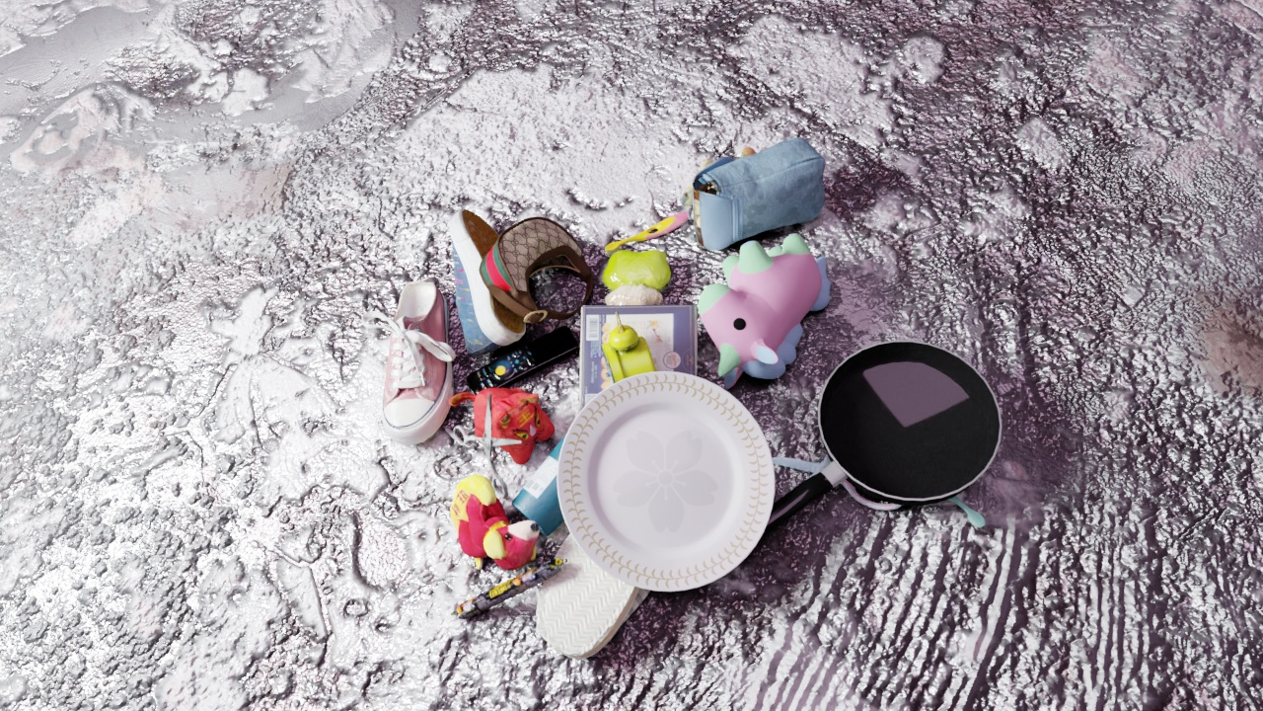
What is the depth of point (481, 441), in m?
1.084
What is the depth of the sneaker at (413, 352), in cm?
116.8
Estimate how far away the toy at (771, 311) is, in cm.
114.3
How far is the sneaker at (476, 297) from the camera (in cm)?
123.2
